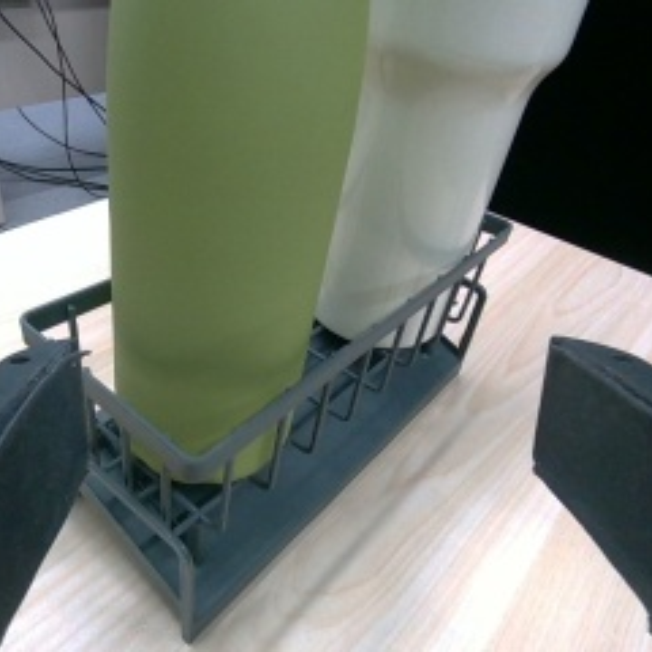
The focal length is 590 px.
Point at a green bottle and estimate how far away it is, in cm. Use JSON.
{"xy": [232, 71], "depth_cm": 13.2}
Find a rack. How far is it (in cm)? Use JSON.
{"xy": [205, 531], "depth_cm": 22.3}
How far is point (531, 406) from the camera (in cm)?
35.4
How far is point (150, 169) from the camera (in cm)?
14.9
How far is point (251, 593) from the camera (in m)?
0.242
